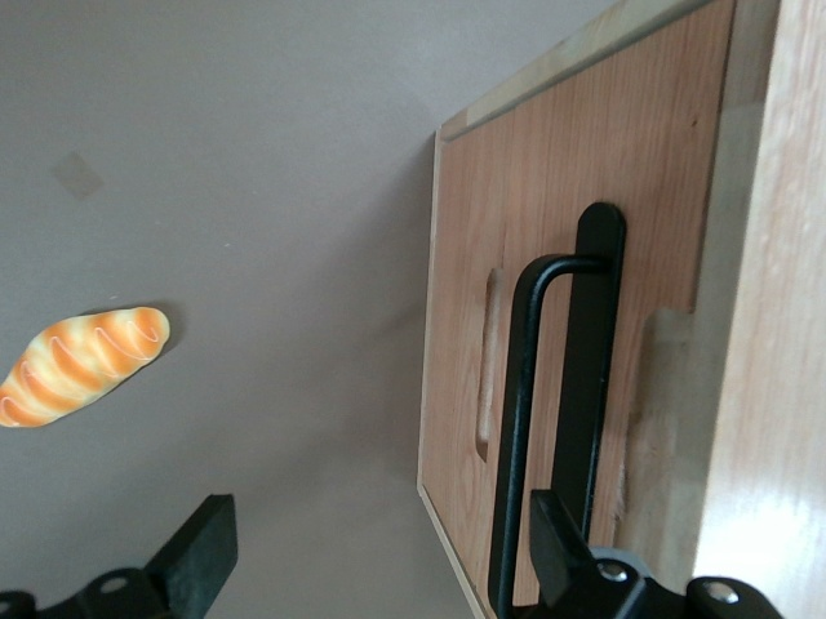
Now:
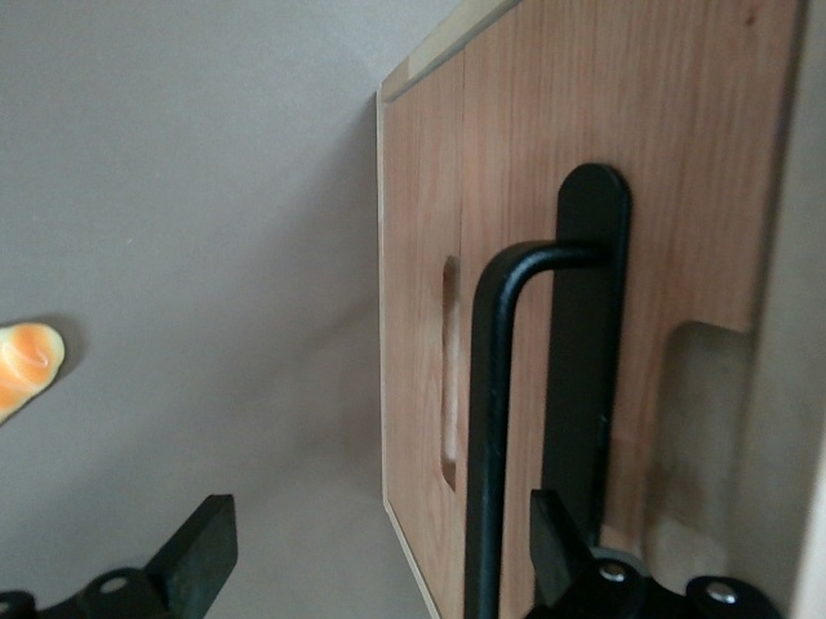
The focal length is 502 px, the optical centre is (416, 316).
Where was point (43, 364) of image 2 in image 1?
[154, 340]
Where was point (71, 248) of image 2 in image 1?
[182, 248]
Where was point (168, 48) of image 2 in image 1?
[272, 93]
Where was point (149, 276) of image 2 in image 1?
[239, 275]
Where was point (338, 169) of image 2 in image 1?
[400, 195]
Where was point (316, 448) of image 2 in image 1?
[363, 433]
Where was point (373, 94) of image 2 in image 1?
[433, 134]
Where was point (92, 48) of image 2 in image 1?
[215, 92]
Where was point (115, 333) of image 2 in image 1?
[208, 320]
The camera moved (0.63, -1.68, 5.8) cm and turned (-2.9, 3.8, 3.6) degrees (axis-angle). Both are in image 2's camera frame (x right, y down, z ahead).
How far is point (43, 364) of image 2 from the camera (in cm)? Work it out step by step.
Match in image 1: (154, 340)
Lens distortion: small
Corrected for the turn = (154, 340) rotated by (2.9, -3.8, -3.6) degrees = (112, 333)
Shift in x = 112 - 43 = 69 px
Pixels from centre = 112 - 416 = -304 px
Depth = (focal length · move right - pixels from centre · move ahead) / shift = (502 · 0.63 - (-304) · 5.8) / 69 = (316.26 - (-1763.2)) / 69 = 2079.46 / 69 = 30.1 cm
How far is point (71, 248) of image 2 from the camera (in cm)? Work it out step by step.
Match in image 1: (182, 248)
Lens distortion: small
Corrected for the turn = (182, 248) rotated by (2.9, -3.8, -3.6) degrees = (133, 236)
Shift in x = 133 - 71 = 62 px
Pixels from centre = 133 - 416 = -283 px
Depth = (focal length · move right - pixels from centre · move ahead) / shift = (502 · 0.63 - (-283) · 5.8) / 62 = (316.26 - (-1641.4)) / 62 = 1957.66 / 62 = 31.6 cm
